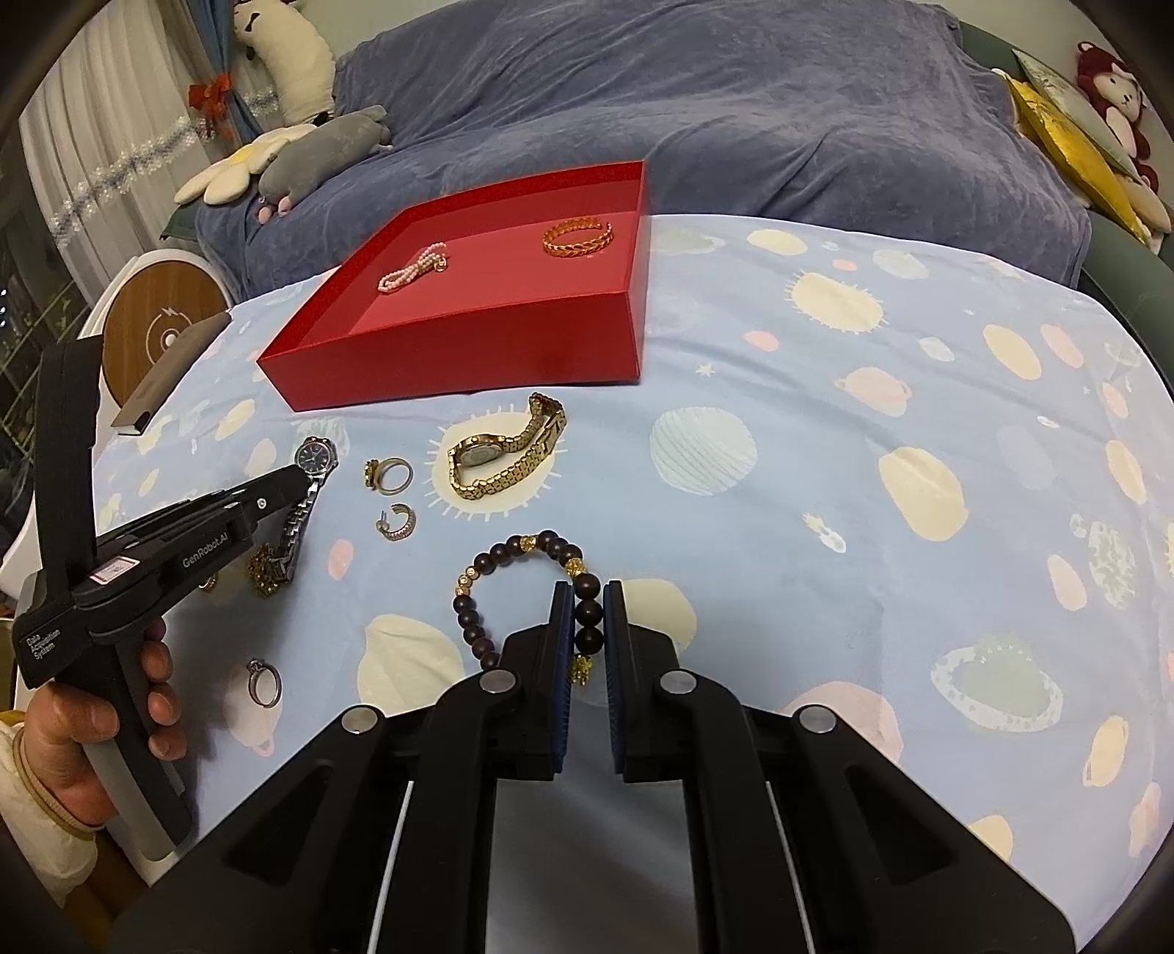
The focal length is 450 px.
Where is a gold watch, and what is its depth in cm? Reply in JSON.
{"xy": [548, 419], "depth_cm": 21.4}
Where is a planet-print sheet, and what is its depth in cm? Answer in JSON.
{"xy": [882, 478], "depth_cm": 16.2}
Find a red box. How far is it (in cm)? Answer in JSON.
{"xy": [511, 316], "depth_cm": 19.1}
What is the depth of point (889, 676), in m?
0.117
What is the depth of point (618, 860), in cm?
10.0
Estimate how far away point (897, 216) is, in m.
0.550
